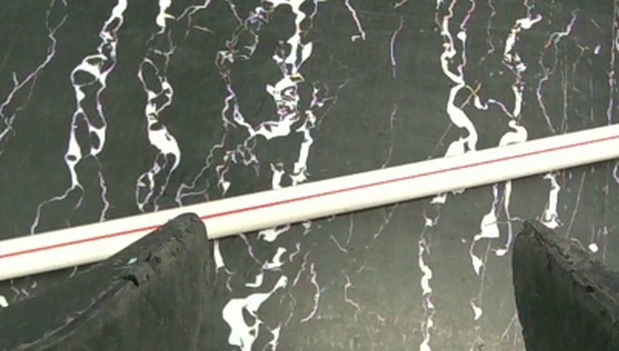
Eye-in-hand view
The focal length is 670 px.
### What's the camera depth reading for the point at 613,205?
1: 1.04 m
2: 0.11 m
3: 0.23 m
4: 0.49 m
4

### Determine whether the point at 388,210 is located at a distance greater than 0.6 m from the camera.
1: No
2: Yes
1

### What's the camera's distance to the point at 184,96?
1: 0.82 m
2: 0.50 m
2

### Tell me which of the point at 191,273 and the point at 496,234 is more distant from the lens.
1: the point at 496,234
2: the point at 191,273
1

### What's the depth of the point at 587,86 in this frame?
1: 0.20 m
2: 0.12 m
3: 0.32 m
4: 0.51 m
4

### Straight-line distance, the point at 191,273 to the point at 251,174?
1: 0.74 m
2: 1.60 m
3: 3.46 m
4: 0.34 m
4

